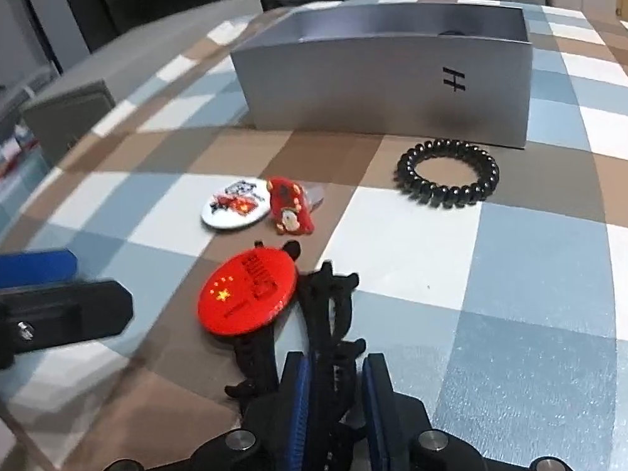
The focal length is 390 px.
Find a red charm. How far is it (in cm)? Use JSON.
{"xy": [253, 286], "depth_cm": 14.4}
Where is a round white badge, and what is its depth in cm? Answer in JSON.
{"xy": [242, 204], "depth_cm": 19.9}
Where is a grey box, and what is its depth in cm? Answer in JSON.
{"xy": [399, 68], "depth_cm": 19.0}
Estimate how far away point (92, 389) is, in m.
0.146
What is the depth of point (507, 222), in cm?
16.4
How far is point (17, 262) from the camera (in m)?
0.152
